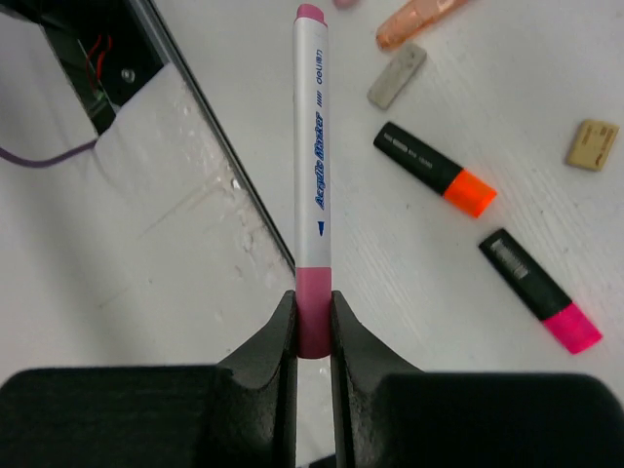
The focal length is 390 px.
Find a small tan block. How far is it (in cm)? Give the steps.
Pixel: (597, 136)
Edge pixels: (583, 168), (601, 122)
Apparent size = √((601 - 583)² + (168 - 122)²) = 49 px
True size ≈ 3.4 cm
Depth = focal length · true size / apparent size = 390 · 3.4 / 49 = 27.1 cm
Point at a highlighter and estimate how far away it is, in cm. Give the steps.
Pixel: (460, 187)
Edge pixels: (380, 130), (486, 206)
Apparent size = √((486 - 380)² + (206 - 130)²) = 130 px
True size ≈ 10.3 cm
Depth = focal length · true size / apparent size = 390 · 10.3 / 130 = 30.9 cm
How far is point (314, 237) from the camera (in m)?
0.13
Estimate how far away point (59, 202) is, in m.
0.45
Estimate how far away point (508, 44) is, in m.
0.29
